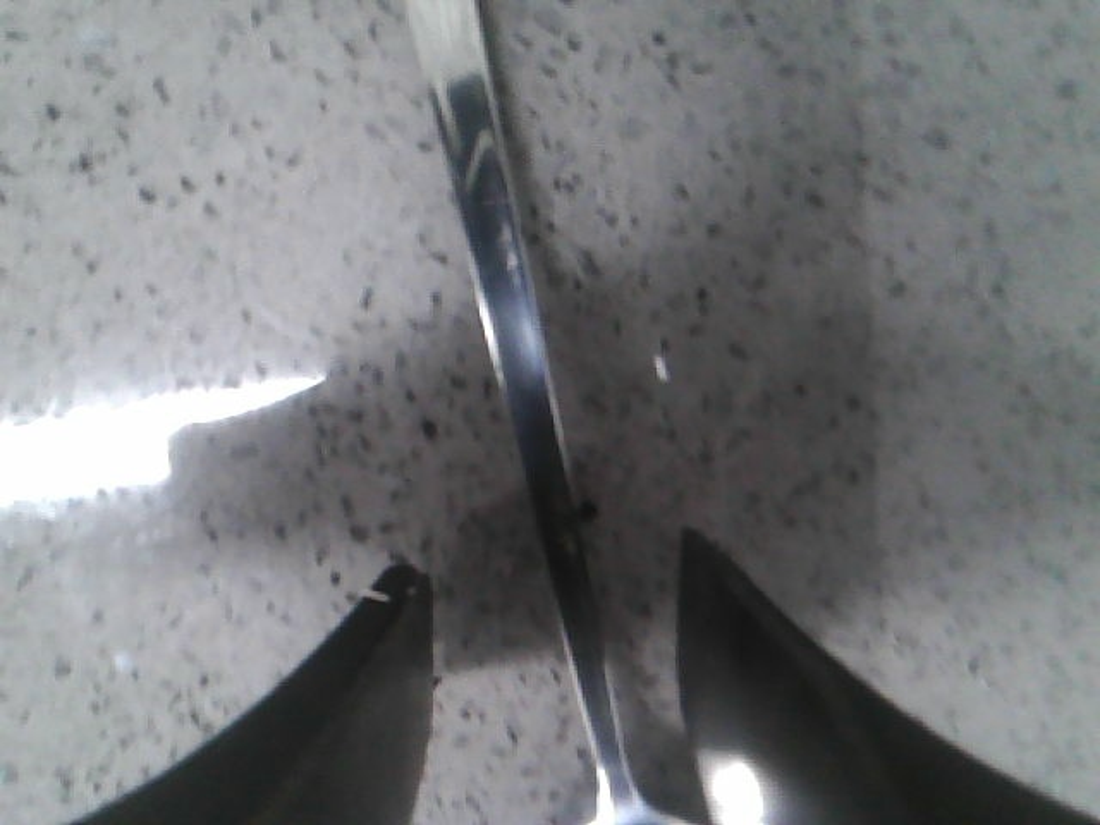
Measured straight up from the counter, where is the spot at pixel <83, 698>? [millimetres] The spot at pixel <83, 698> is 0 mm above the counter.
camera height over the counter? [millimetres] The lens's height over the counter is 119 mm.
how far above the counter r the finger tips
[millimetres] The tool tip's height over the counter is 15 mm.
